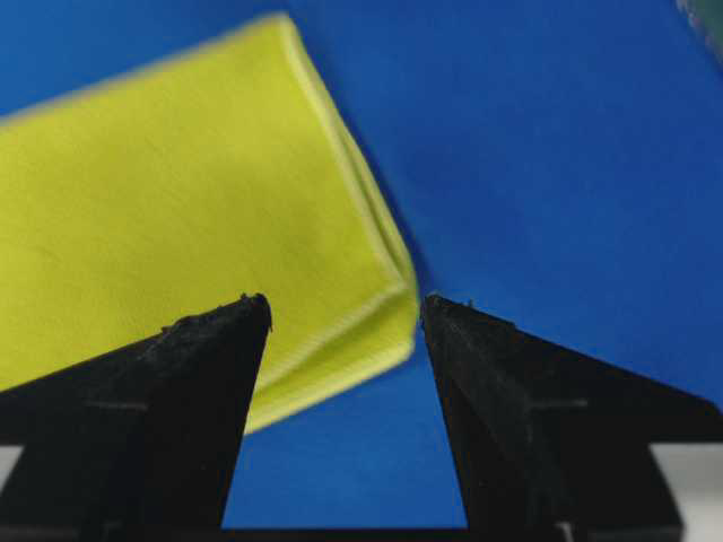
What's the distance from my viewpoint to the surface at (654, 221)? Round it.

roughly 30 centimeters

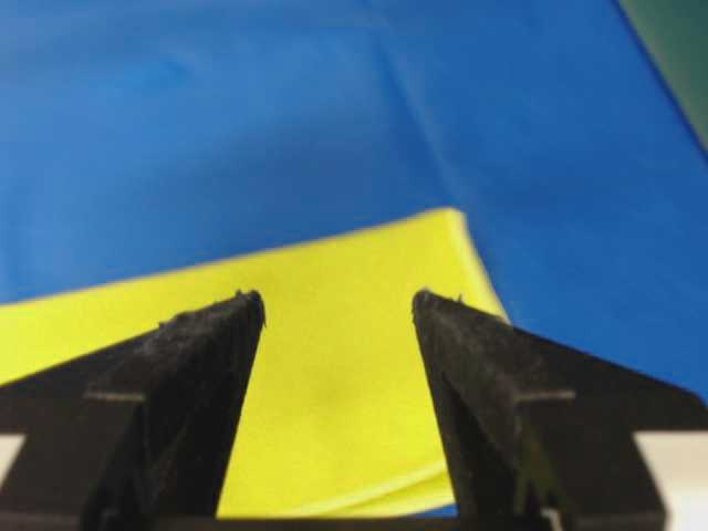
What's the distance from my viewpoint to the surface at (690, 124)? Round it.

roughly 44 centimeters

